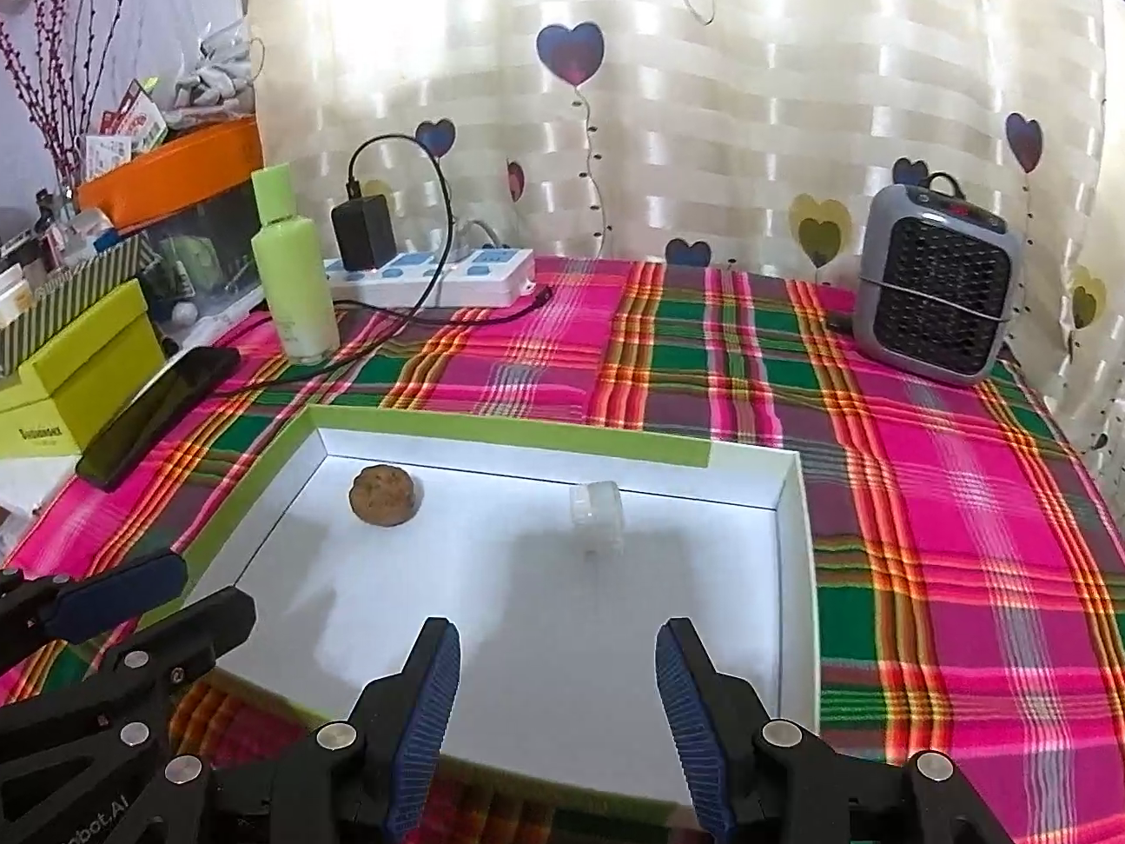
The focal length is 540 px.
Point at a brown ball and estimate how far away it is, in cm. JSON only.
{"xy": [385, 493], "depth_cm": 22.5}
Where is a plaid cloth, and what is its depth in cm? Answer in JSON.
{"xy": [989, 630], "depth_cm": 17.1}
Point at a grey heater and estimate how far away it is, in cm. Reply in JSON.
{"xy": [940, 262], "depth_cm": 25.3}
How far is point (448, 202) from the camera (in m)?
0.504
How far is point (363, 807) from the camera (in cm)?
6.6
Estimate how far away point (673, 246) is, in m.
0.455
